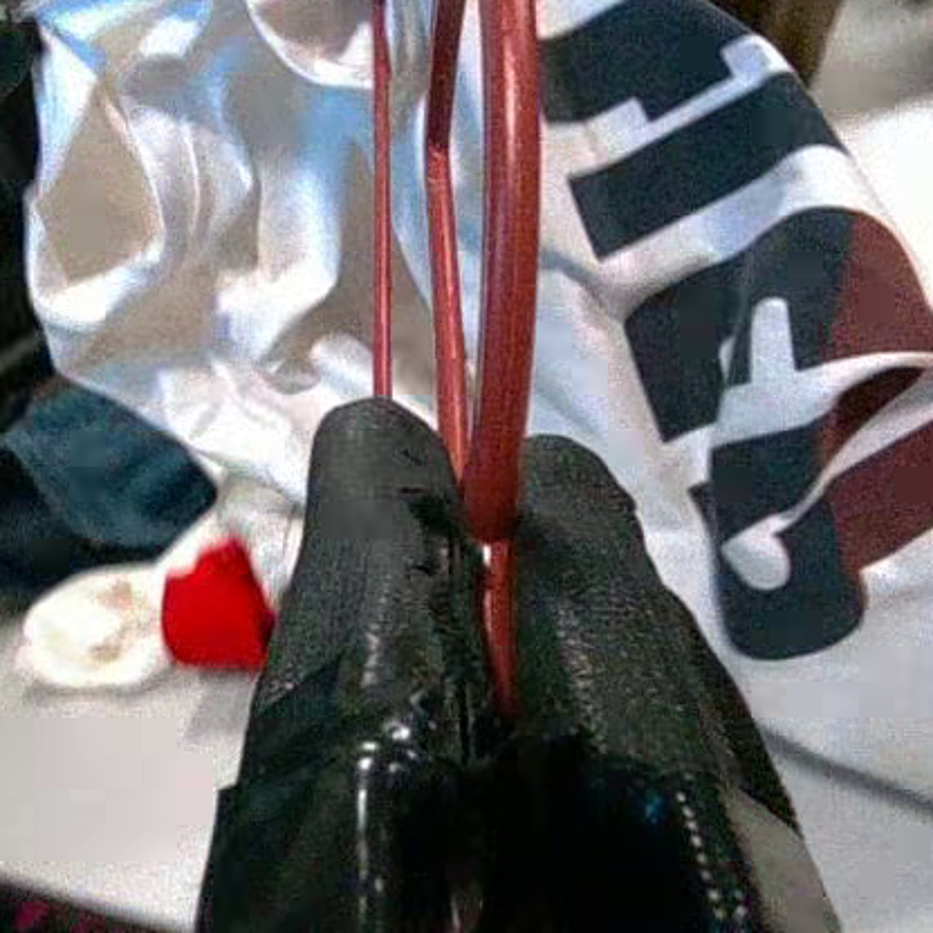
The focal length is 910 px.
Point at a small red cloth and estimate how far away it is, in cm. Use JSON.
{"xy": [216, 606], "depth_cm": 38.3}
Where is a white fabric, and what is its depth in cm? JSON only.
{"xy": [200, 198], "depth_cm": 28.2}
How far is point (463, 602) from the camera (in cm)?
6.5
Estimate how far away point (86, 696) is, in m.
0.415
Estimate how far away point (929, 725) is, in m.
0.211
